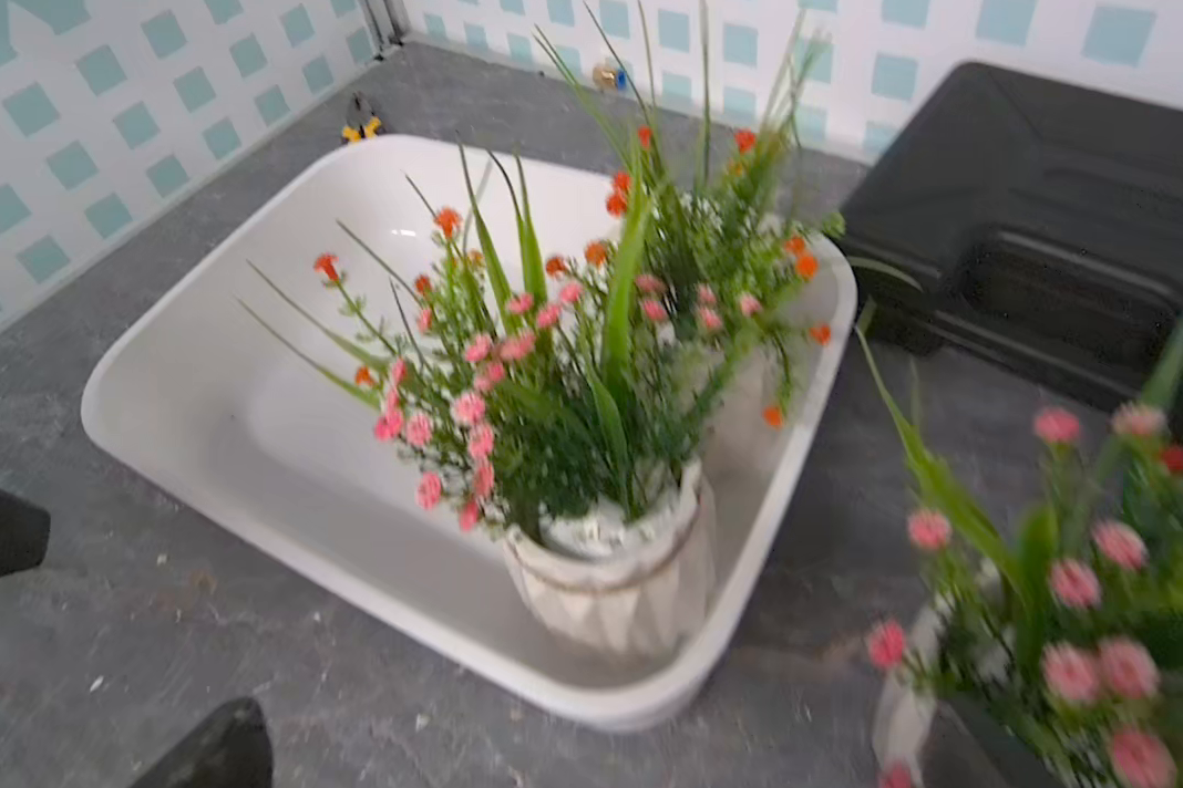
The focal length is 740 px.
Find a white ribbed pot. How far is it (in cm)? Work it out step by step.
Pixel: (621, 605)
Edge pixels: (533, 611), (712, 546)
Apparent span = √((712 - 533)² + (611 - 546)²) = 190 px
Actual span ≈ 7.5 cm
Depth = focal length · actual span / apparent span = 740 · 7.5 / 190 = 29.2 cm
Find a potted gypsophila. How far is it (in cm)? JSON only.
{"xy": [1139, 610], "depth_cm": 17.6}
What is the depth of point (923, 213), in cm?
38.7
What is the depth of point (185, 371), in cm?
42.9
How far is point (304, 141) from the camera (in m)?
0.67
